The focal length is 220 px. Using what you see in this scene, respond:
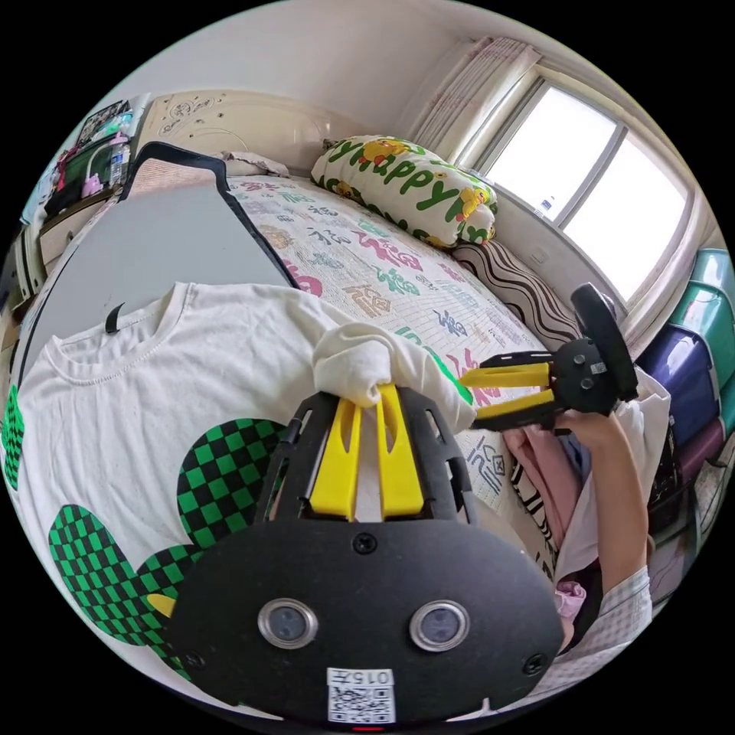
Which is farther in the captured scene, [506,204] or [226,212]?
[506,204]

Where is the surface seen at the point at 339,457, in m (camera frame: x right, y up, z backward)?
(-0.011, -0.031, -0.077)

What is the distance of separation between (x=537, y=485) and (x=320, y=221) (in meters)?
0.742

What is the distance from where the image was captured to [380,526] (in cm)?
4.9

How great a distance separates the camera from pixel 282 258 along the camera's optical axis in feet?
1.013

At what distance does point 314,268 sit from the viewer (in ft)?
1.075

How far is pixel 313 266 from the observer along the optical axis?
329mm

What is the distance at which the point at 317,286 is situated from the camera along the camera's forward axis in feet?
0.983

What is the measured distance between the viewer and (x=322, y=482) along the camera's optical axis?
6.7cm

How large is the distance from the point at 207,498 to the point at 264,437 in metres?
0.060

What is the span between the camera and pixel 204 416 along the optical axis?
0.416ft

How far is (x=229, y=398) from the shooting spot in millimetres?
144

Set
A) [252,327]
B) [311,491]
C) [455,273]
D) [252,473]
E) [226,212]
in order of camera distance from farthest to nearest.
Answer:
[455,273], [226,212], [252,327], [252,473], [311,491]

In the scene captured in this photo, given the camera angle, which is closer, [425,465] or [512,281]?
[425,465]

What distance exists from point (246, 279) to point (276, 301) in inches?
2.54

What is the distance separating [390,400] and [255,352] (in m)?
0.139

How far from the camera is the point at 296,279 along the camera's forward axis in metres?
0.291

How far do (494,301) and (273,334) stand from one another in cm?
85.3

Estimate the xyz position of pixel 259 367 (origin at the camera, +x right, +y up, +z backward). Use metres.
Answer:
(-0.094, 0.006, -0.171)

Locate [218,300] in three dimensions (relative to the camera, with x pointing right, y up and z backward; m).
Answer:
(-0.161, 0.079, -0.188)

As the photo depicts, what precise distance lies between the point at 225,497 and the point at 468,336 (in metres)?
0.452

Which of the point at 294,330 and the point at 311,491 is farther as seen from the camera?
the point at 294,330

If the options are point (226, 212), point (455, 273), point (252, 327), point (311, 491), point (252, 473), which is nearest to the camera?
point (311, 491)
